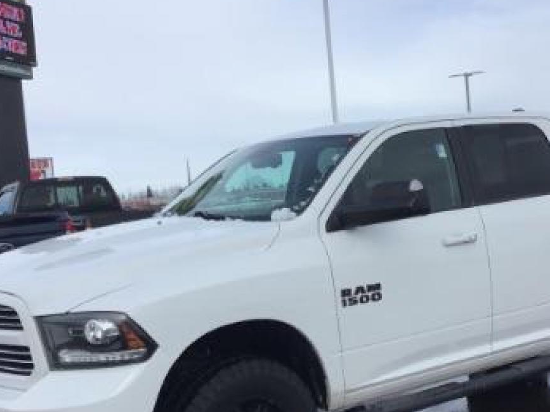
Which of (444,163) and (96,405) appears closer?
(96,405)

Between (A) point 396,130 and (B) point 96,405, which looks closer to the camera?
(B) point 96,405

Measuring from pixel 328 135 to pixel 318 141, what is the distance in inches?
2.7

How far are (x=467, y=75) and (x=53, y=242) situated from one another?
29470 mm

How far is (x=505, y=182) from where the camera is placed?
5.14 metres

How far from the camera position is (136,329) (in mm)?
3690

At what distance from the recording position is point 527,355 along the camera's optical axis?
5079mm

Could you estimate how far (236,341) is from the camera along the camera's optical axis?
4109 mm

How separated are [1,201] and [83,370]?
11654 mm

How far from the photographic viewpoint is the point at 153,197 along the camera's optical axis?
133 feet

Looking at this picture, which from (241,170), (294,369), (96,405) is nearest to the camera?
(96,405)

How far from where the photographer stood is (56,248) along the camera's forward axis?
4603 mm

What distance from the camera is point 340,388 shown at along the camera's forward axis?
427 centimetres

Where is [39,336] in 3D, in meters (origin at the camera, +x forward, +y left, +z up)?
(3.75, 1.01, -0.56)

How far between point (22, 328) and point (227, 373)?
917 millimetres

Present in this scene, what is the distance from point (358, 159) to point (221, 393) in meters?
1.50

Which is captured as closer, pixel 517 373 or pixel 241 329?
pixel 241 329

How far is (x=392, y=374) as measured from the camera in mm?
4443

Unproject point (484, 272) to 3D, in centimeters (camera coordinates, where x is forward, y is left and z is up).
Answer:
(478, -117, -37)

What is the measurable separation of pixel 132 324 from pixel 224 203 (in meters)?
1.54

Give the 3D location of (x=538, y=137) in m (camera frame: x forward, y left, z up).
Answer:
(5.46, -1.69, 0.44)

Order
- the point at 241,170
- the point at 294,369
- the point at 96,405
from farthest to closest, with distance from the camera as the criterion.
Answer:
the point at 241,170 → the point at 294,369 → the point at 96,405

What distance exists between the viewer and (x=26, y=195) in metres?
13.7
